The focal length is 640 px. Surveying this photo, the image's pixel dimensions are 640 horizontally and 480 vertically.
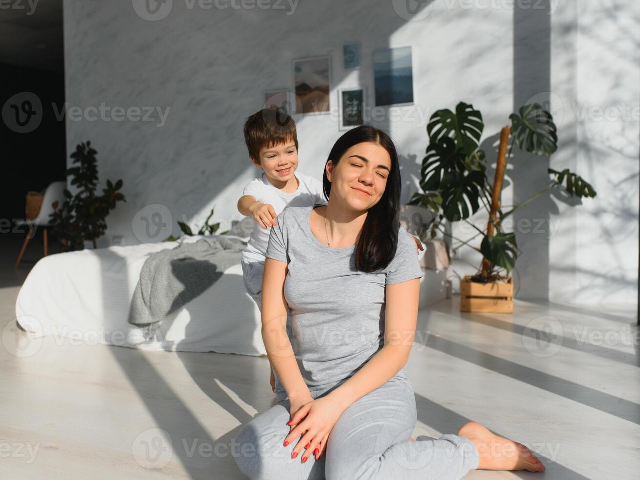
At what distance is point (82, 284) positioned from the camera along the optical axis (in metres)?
3.63

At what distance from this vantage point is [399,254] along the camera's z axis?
179 cm

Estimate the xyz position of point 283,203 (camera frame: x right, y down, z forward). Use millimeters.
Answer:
(-137, -140, 2419)

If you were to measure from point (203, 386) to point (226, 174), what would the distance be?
10.7 feet

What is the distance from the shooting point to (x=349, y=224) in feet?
5.97

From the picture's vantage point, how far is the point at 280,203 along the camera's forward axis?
242 centimetres

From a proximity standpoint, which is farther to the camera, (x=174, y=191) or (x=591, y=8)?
(x=174, y=191)

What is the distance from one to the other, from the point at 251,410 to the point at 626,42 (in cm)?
365

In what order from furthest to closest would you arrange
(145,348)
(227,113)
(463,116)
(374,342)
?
(227,113) → (463,116) → (145,348) → (374,342)

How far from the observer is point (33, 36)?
8522 millimetres

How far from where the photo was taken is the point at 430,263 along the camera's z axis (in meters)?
4.64

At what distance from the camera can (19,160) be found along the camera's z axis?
35.7ft

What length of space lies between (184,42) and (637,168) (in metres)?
3.96

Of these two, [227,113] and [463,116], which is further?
[227,113]

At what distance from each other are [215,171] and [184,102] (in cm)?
73

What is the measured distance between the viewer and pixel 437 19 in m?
4.89

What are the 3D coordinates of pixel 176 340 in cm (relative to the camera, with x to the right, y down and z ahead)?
(-77, 54, 341)

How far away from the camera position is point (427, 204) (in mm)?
4716

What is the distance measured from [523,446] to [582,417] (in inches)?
23.7

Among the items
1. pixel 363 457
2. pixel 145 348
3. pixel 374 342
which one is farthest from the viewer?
pixel 145 348

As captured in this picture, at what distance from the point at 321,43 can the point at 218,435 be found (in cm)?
386

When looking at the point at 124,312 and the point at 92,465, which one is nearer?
the point at 92,465

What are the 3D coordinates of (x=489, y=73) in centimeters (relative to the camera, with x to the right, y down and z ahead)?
(127, -124, 478)
